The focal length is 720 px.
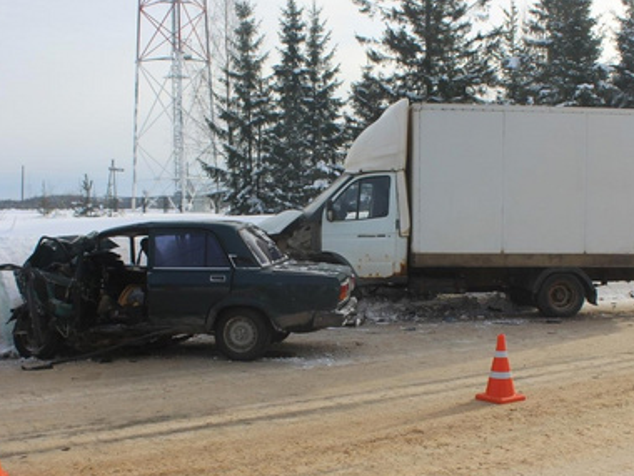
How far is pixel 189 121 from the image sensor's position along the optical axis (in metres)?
31.7

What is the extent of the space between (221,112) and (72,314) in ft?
77.6

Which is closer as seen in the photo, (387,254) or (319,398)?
(319,398)

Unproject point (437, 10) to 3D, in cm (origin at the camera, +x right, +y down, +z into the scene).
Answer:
(449, -839, 2675)

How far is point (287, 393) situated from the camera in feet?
24.0

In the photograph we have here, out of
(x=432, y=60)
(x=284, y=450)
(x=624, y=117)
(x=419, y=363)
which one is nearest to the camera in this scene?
(x=284, y=450)

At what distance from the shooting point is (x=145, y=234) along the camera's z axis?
938 cm

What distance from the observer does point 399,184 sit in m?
12.4

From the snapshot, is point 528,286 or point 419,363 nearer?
point 419,363

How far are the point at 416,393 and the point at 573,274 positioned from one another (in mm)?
6449

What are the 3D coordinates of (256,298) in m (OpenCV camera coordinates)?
(-0.76, 0.76, 8.98)

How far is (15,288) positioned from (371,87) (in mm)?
18662

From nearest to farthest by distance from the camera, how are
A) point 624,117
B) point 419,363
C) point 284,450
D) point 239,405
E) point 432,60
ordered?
point 284,450 → point 239,405 → point 419,363 → point 624,117 → point 432,60

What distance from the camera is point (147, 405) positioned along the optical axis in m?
6.96

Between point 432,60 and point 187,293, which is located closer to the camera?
point 187,293

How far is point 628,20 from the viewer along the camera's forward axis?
33.6 m

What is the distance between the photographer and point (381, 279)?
1239 cm

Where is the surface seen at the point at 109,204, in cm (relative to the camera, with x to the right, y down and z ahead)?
(-1220, -194, 4255)

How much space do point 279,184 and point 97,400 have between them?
2416 cm

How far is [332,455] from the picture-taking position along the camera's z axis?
17.4ft

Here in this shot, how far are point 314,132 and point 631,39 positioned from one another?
14.2m

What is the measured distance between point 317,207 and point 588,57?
882 inches

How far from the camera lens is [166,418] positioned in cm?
644
